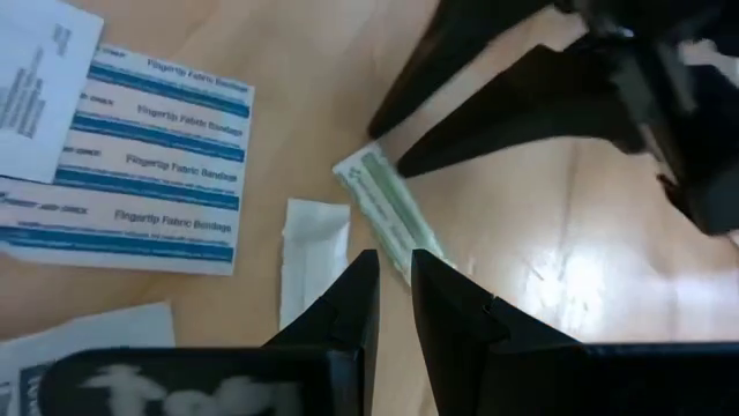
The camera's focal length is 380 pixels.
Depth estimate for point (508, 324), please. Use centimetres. Approx. 6.4cm.
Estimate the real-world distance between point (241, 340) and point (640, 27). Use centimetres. Approx. 14.5cm.
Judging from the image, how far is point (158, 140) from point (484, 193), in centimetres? Approx. 13.2cm.
